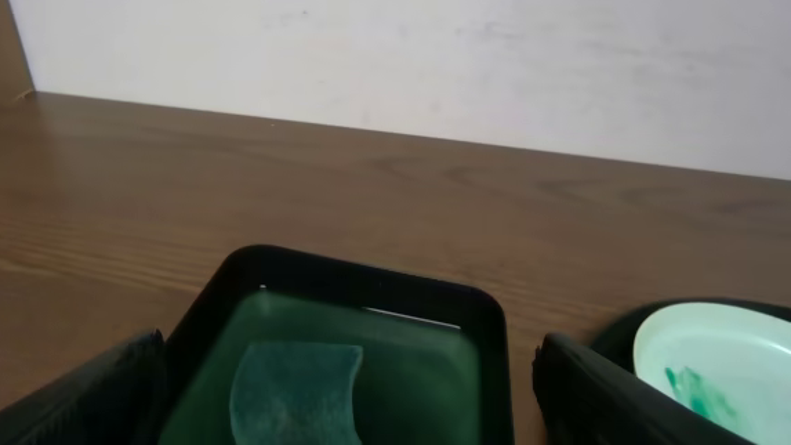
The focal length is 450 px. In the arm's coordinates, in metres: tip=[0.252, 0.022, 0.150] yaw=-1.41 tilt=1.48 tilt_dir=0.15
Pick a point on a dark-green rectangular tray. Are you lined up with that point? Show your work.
Dark-green rectangular tray: pixel (487, 348)
Where the gripper would land if it went straight down: below the picture
Gap right in the picture ~ 0.101 m
Gap up in the picture ~ 0.133 m
Picture right, in the arm's axes = (cos(yaw), sin(yaw)) = (cos(-1.41), sin(-1.41)) = (0.160, -0.987)
Picture up, in the arm's axes = (-sin(yaw), cos(yaw)) = (0.987, 0.160)
Move = gap right * picture right + gap up * picture up = 0.101 * (0.160, -0.987) + 0.133 * (0.987, 0.160) = (0.147, -0.078) m
Goal = tip + move = (0.252, 0.022) + (0.147, -0.078) = (0.399, -0.056) m
Distance to move = sqrt(0.147**2 + (-0.078)**2) = 0.166 m
Lined up (within 0.02 m)? 0.166 >= 0.02, so no
